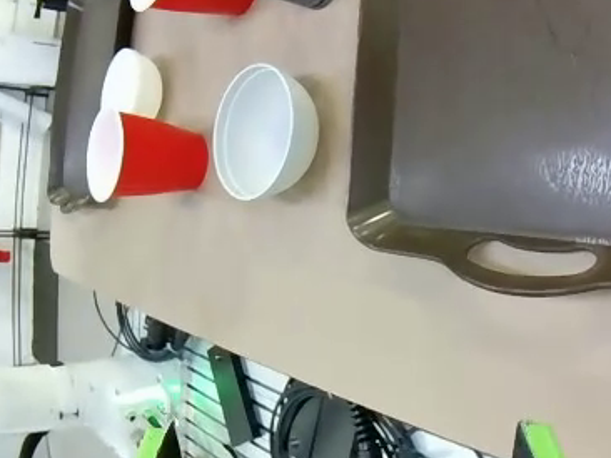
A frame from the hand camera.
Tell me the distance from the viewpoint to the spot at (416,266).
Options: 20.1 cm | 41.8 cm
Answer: 41.8 cm
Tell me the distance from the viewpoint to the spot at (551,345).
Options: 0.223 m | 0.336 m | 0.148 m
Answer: 0.336 m
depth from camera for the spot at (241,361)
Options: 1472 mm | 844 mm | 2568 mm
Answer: 844 mm
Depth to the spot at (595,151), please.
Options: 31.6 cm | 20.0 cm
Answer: 31.6 cm
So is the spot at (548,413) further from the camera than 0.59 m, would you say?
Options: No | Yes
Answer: No
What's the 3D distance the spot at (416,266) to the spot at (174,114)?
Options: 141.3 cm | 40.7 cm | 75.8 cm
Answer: 40.7 cm
